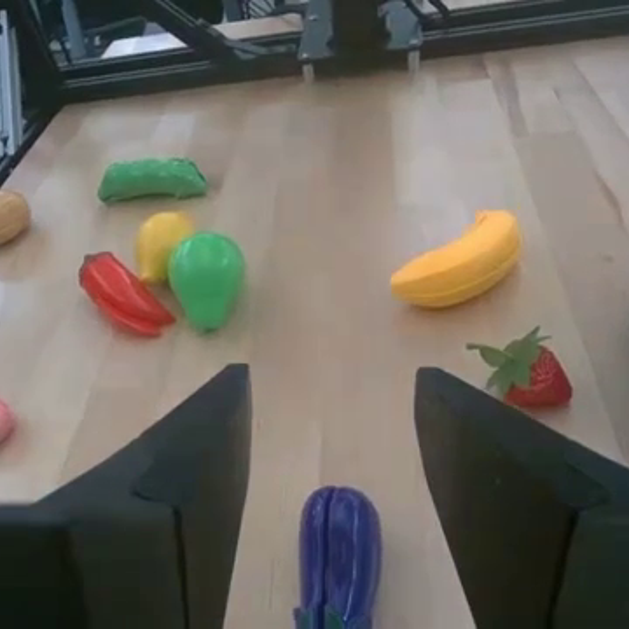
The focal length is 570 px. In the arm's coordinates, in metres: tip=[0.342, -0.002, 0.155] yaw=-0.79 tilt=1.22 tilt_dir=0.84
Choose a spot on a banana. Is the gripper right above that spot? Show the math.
Banana: pixel (456, 271)
Going straight down, the gripper lands: below the picture
Offset right in the picture ≈ 0.071 m
Offset up in the picture ≈ 0.192 m
Picture right, in the arm's axes = (cos(yaw), sin(yaw)) = (cos(-0.79), sin(-0.79)) = (0.704, -0.710)
Picture up, in the arm's axes = (-sin(yaw), cos(yaw)) = (0.710, 0.704)
Move = offset right * picture right + offset up * picture up = 0.071 * (0.704, -0.710) + 0.192 * (0.710, 0.704) = (0.186, 0.085) m
Target = tip + move = (0.342, -0.002) + (0.186, 0.085) = (0.528, 0.083) m
Distance to move = sqrt(0.186^2 + 0.085^2) = 0.205 m
Lined up (within 0.02 m)? 0.205 >= 0.02, so no
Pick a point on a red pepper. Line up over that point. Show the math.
Red pepper: pixel (114, 287)
Going straight down, the gripper lands: below the picture
Offset right in the picture ≈ -0.144 m
Offset up in the picture ≈ 0.223 m
Picture right, in the arm's axes = (cos(yaw), sin(yaw)) = (cos(-0.79), sin(-0.79)) = (0.704, -0.710)
Picture up, in the arm's axes = (-sin(yaw), cos(yaw)) = (0.710, 0.704)
Move = offset right * picture right + offset up * picture up = -0.144 * (0.704, -0.710) + 0.223 * (0.710, 0.704) = (0.057, 0.259) m
Target = tip + move = (0.342, -0.002) + (0.057, 0.259) = (0.399, 0.257) m
Distance to move = sqrt(0.057^2 + 0.259^2) = 0.265 m
Lined up to begin with (within 0.02 m)? 0.265 >= 0.02, so no
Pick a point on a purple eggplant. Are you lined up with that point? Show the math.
Purple eggplant: pixel (339, 532)
Going straight down, the gripper lands: below the picture
Offset right in the picture ≈ -0.008 m
Offset up in the picture ≈ 0.043 m
Picture right, in the arm's axes = (cos(yaw), sin(yaw)) = (cos(-0.79), sin(-0.79)) = (0.704, -0.710)
Picture up, in the arm's axes = (-sin(yaw), cos(yaw)) = (0.710, 0.704)
Move = offset right * picture right + offset up * picture up = -0.008 * (0.704, -0.710) + 0.043 * (0.710, 0.704) = (0.025, 0.036) m
Target = tip + move = (0.342, -0.002) + (0.025, 0.036) = (0.367, 0.034) m
Distance to move = sqrt(0.025^2 + 0.036^2) = 0.044 m
Lined up (within 0.02 m)? 0.044 >= 0.02, so no
